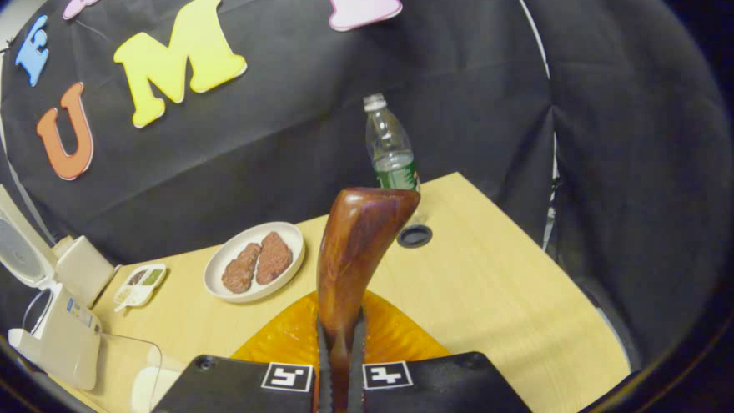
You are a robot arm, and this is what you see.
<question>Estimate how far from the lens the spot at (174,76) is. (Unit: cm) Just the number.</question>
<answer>45</answer>
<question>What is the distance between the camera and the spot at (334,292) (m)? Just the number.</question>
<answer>0.10</answer>
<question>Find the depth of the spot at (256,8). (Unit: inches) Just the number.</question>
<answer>16</answer>
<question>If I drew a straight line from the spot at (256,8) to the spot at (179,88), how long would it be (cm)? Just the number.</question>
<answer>29</answer>
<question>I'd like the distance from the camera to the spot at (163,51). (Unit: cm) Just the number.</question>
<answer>41</answer>
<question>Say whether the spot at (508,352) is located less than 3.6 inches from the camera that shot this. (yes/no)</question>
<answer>no</answer>
